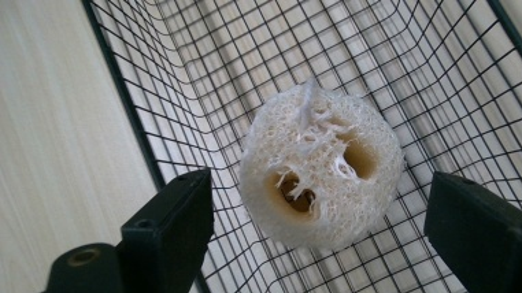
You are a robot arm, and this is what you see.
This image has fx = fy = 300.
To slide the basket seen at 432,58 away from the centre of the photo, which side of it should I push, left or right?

left

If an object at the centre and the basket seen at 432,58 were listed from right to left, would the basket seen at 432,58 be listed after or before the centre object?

before

